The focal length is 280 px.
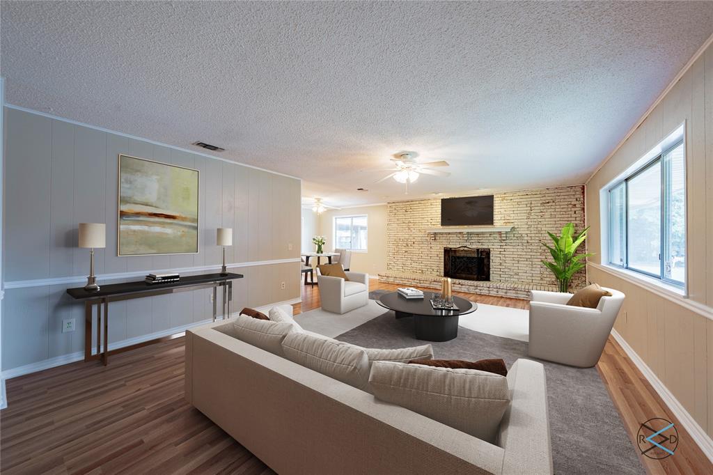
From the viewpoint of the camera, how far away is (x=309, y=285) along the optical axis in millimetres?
7562

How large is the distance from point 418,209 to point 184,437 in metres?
7.23

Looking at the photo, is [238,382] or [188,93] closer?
[238,382]

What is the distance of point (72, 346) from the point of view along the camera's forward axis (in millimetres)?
2949

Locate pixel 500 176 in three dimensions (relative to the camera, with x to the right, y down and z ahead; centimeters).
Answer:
(262, -111, 513)

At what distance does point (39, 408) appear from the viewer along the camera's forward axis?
215 cm

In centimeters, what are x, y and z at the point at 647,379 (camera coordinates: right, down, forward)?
(269, 131, 261)

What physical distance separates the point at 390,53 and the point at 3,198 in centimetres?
359

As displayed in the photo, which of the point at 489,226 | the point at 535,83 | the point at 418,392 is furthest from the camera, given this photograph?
the point at 489,226

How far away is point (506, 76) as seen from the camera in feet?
6.61

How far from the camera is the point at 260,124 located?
9.62 feet

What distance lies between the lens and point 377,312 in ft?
15.8

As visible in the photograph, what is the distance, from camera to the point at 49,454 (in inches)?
67.0

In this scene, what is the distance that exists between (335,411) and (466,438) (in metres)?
0.53

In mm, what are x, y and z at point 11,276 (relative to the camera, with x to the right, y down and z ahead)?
(-3217, 360, 2635)

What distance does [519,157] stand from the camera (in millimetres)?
3951

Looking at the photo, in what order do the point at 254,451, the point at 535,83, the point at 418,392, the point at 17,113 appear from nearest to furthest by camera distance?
1. the point at 418,392
2. the point at 254,451
3. the point at 535,83
4. the point at 17,113

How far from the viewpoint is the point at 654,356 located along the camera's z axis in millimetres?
2551

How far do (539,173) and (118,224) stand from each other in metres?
6.23

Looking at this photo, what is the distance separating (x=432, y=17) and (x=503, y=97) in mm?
1157

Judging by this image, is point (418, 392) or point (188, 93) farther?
point (188, 93)

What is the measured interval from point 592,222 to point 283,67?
5828mm

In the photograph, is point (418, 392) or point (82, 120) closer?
point (418, 392)
